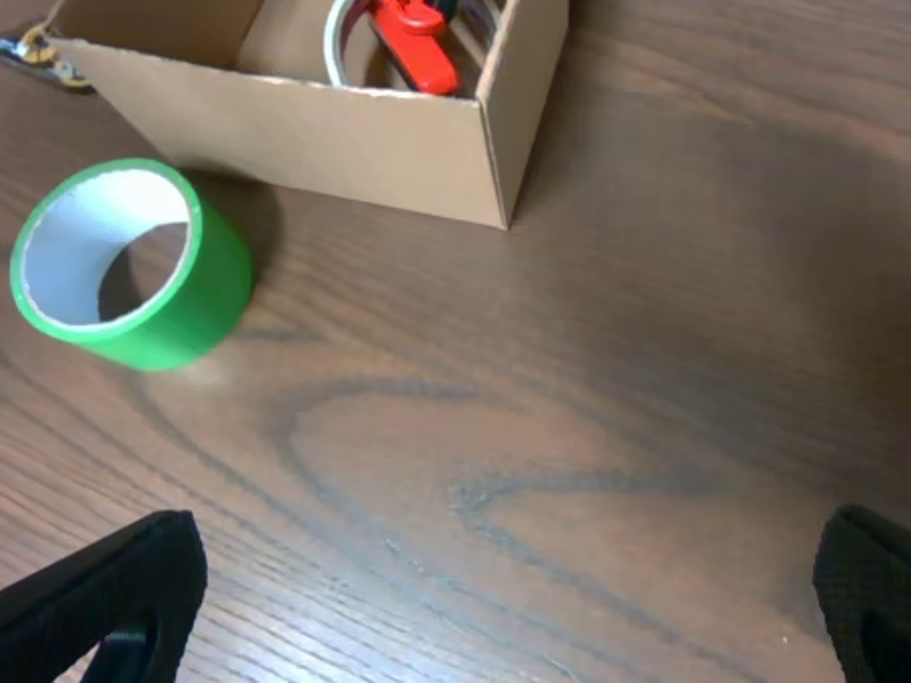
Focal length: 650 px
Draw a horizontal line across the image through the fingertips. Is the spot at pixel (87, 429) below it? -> No.
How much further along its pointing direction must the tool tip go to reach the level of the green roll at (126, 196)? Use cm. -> 23.7 cm forward.
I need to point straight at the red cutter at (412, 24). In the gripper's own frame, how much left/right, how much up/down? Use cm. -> Move the gripper 4.7 cm left and 7.2 cm up.
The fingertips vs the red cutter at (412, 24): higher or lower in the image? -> The fingertips are lower in the image.
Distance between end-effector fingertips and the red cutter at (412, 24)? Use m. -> 0.287 m, roughly.
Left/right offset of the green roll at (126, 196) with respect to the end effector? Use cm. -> About 18.6 cm left, I think.
